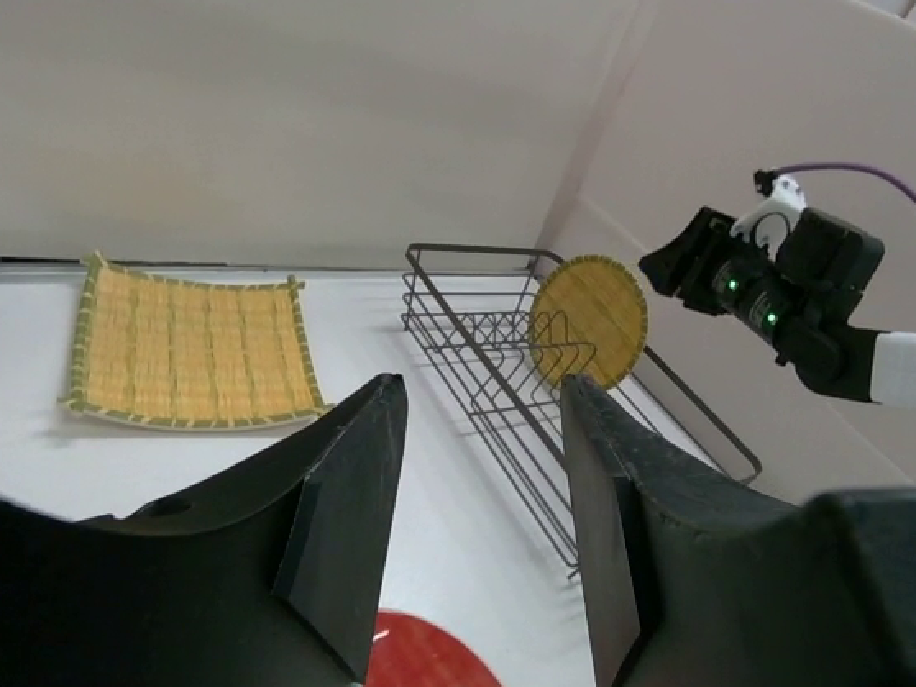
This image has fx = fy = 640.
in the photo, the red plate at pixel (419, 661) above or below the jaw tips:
below
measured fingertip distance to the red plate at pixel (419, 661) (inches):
15.1
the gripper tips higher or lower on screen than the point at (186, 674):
higher
